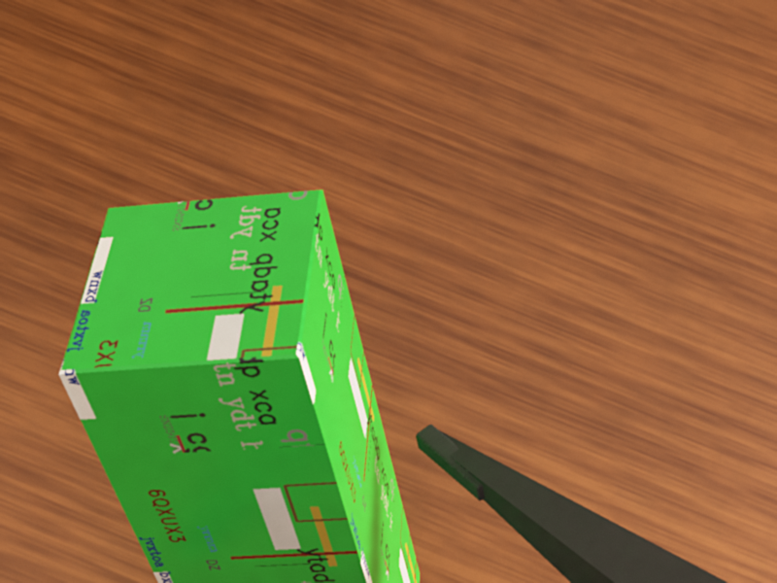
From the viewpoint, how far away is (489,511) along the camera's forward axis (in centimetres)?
65.8

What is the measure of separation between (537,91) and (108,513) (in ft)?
0.97

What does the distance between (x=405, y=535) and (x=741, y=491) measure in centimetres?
20.7

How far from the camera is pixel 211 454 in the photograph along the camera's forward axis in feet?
1.35

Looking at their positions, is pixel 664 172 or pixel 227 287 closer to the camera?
pixel 227 287

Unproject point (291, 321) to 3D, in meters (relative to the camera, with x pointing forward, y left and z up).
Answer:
(0.388, 0.026, -0.008)

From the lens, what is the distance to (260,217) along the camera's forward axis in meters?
0.42

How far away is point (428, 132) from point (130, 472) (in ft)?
1.09

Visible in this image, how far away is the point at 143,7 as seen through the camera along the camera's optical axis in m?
0.72

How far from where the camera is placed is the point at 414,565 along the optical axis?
55.5 cm

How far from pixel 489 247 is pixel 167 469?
0.31m

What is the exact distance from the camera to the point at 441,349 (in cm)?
67.8

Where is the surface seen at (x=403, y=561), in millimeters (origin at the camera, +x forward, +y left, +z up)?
(529, -6, -101)

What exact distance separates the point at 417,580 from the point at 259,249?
0.657ft

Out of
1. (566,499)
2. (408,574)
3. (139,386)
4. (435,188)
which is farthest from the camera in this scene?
(435,188)

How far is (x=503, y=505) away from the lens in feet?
1.50

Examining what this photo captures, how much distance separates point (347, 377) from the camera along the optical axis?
445 millimetres

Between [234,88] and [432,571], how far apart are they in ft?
0.84

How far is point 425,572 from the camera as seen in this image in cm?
64.9

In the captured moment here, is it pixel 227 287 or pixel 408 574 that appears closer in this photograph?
pixel 227 287

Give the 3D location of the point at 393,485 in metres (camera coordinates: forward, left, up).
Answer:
(0.520, -0.002, -0.071)

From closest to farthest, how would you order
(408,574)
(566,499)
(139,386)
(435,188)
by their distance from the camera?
(139,386), (566,499), (408,574), (435,188)

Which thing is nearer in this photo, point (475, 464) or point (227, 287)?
point (227, 287)
